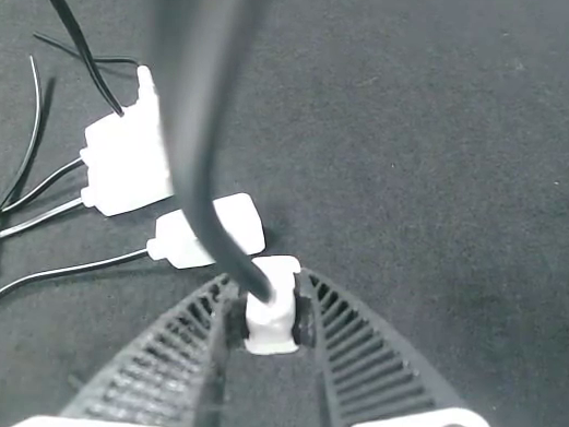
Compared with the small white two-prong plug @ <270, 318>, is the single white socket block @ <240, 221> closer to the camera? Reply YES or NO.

NO

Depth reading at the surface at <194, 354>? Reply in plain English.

Maybe 9 cm.

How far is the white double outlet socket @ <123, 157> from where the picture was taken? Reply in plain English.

Approximately 27 cm.

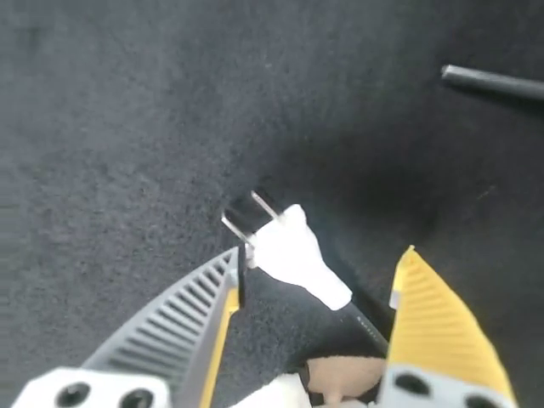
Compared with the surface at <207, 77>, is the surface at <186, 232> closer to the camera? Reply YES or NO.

NO

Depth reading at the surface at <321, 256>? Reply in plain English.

Maybe 14 cm.

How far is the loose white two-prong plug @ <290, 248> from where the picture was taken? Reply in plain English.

Approximately 13 cm.

